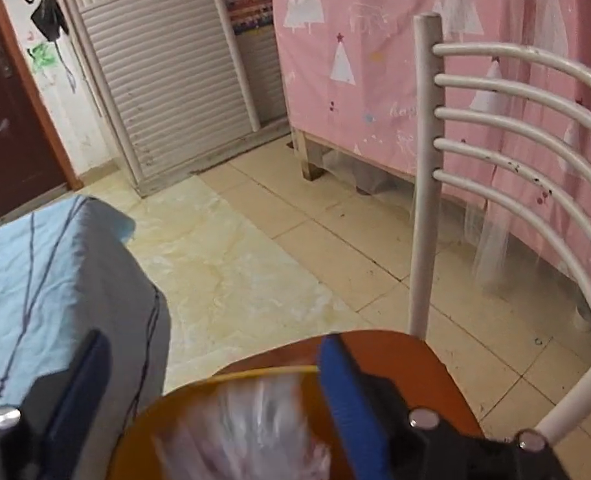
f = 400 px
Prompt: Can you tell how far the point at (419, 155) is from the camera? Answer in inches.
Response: 17.6 in

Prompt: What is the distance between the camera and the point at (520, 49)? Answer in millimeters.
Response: 282 mm

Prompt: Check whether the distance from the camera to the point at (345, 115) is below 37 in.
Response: no

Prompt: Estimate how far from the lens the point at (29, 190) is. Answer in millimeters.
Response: 2154 mm

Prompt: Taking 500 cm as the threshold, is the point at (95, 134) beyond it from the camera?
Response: no

